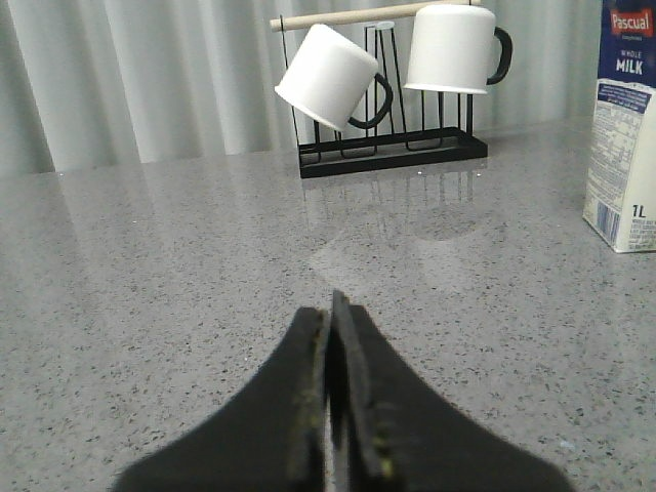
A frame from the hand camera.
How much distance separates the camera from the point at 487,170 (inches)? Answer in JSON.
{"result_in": 22.1}

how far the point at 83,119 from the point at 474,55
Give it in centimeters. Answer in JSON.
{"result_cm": 56.9}

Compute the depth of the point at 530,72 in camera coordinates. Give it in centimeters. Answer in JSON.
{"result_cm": 75.8}

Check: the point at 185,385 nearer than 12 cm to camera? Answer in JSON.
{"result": false}

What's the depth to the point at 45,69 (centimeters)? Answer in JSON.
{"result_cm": 72.2}

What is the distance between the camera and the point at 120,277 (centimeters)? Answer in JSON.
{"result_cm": 39.6}

